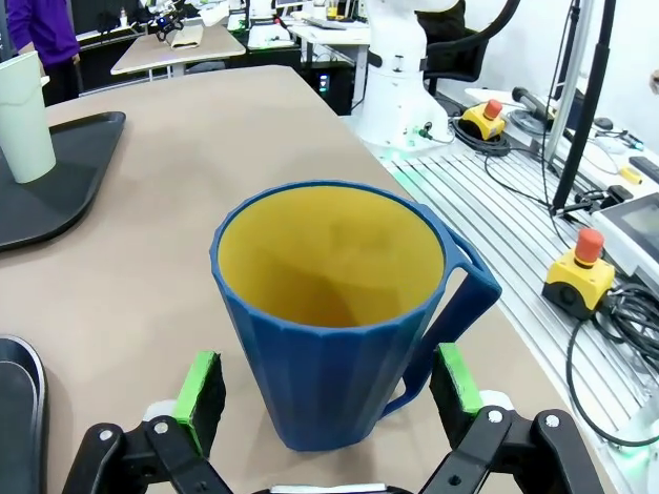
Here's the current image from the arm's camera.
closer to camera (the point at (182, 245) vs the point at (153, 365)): point at (153, 365)
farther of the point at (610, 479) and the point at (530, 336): point at (530, 336)
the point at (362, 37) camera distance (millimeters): 1705
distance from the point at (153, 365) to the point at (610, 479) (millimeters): 286
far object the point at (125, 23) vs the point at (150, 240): point at (125, 23)
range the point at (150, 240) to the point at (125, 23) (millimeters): 3981
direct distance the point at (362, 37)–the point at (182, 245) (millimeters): 1779
